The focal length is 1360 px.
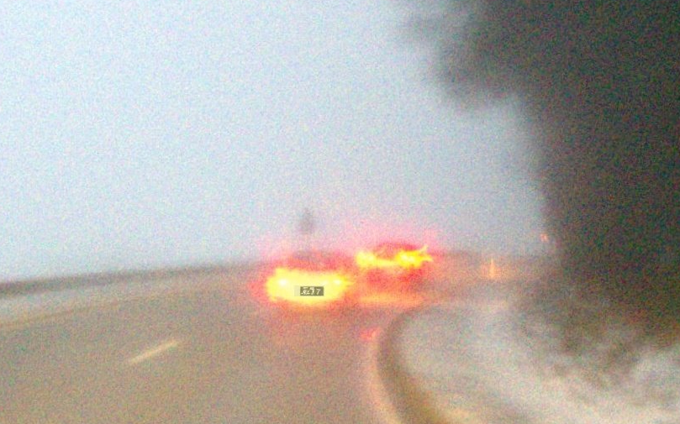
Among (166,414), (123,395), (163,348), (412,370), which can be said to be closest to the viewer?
(166,414)

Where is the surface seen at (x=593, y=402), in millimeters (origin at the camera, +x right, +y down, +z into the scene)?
(2820, 2043, 15546)

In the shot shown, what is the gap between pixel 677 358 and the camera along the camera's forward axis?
54.2ft

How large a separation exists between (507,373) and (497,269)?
3202cm

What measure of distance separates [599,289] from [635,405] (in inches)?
495

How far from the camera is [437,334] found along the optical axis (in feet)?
80.9

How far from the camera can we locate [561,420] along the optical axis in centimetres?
1428

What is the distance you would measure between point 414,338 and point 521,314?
362 inches

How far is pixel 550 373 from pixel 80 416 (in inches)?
317

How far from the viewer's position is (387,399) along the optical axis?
46.8ft

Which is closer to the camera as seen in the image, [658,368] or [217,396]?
[217,396]

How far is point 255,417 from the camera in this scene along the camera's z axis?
1222 cm

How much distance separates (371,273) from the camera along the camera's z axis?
42709mm

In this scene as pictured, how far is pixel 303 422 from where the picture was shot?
40.7 ft

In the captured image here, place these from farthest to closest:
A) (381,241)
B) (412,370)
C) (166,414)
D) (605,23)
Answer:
(381,241)
(605,23)
(412,370)
(166,414)

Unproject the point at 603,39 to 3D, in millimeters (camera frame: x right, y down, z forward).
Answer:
(4101, -2569, 21831)

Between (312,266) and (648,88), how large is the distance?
9.28 m

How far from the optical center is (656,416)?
13869 mm

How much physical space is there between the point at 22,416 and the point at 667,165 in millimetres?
14351

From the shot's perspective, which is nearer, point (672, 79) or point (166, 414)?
point (166, 414)

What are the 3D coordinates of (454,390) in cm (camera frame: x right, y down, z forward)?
(124, 186, 1495)

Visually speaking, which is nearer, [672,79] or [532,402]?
[532,402]

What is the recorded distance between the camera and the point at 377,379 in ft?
53.3
